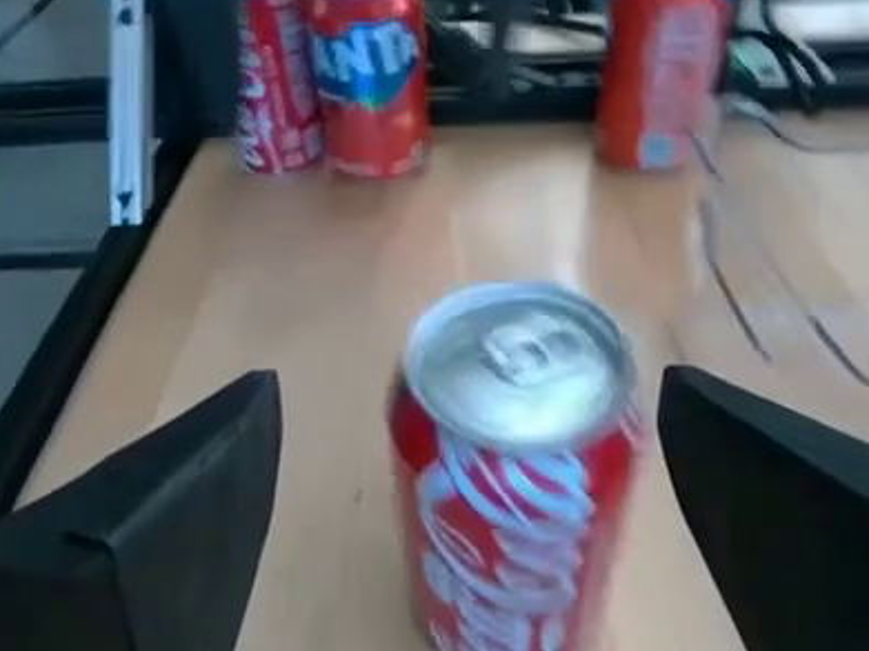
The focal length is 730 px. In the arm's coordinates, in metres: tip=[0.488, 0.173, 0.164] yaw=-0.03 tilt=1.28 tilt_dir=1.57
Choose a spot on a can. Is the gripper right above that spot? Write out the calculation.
Can: pixel (518, 472)
Spot straight below the gripper: below the image
Error right in the image: about 0.009 m
Error up in the image: about 0.023 m
Image right, in the arm's axes = (cos(yaw), sin(yaw)) = (cos(-0.03), sin(-0.03)) = (1.000, -0.030)
Image up, in the arm's axes = (-sin(yaw), cos(yaw)) = (0.030, 1.000)
Move = error right * image right + error up * image up = 0.009 * (1.000, -0.030) + 0.023 * (0.030, 1.000) = (0.010, 0.023) m
Target = tip + move = (0.488, 0.173) + (0.010, 0.023) = (0.498, 0.196) m
Length of the move = sqrt(0.010^2 + 0.023^2) = 0.025 m
Lined up (within 0.02 m)? 0.025 >= 0.02, so no
